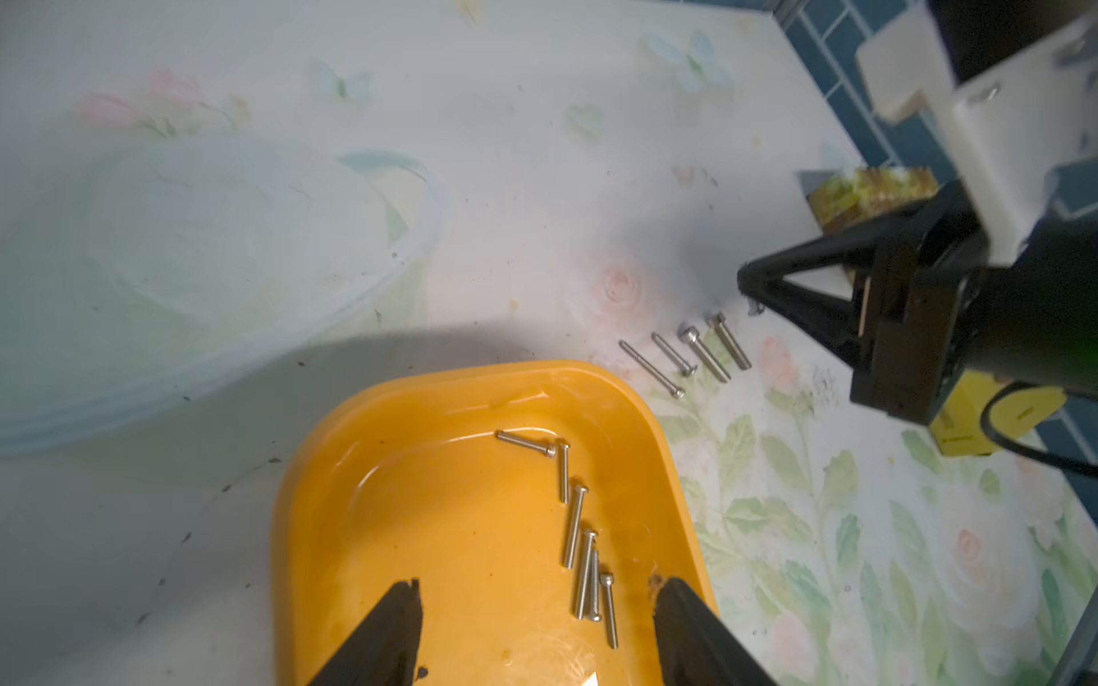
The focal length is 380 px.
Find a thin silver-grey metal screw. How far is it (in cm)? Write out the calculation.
Location: (676, 391)
Edges: (619, 344), (682, 396)
Apparent span = sqrt((682 - 619)**2 + (396 - 344)**2) = 82 px
True span ~ 5.7 cm
Depth = focal length * true span / apparent span = 380 * 5.7 / 82 = 26.4 cm
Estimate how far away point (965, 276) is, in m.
0.136
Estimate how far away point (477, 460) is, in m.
0.218
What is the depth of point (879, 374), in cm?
16.5
